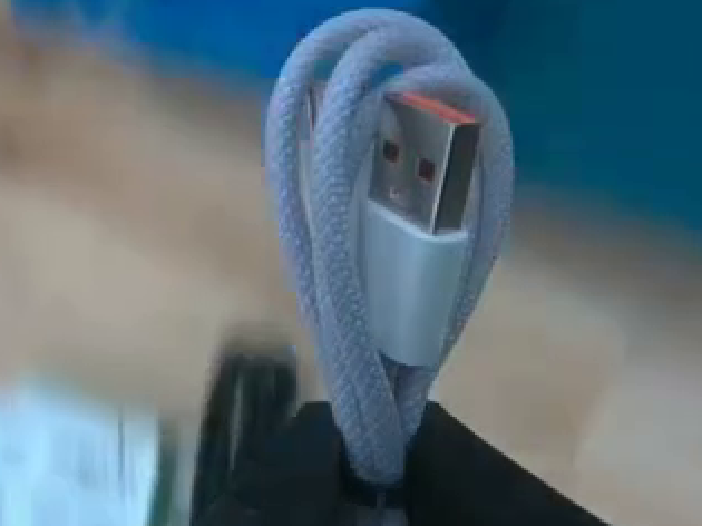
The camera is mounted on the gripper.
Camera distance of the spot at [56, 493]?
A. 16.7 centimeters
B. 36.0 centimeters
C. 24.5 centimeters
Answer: C. 24.5 centimeters
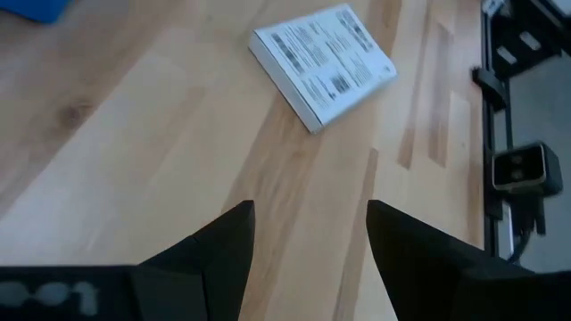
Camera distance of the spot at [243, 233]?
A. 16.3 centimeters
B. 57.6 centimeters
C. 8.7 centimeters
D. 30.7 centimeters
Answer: C. 8.7 centimeters
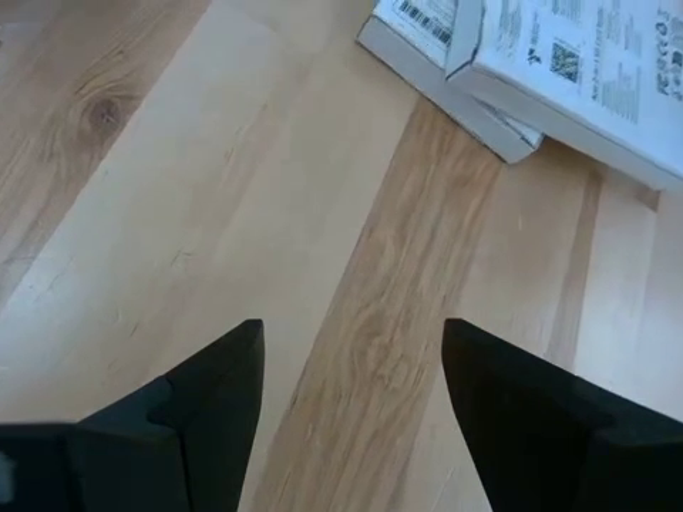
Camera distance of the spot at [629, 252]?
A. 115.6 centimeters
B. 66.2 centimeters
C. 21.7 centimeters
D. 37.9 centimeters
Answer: C. 21.7 centimeters
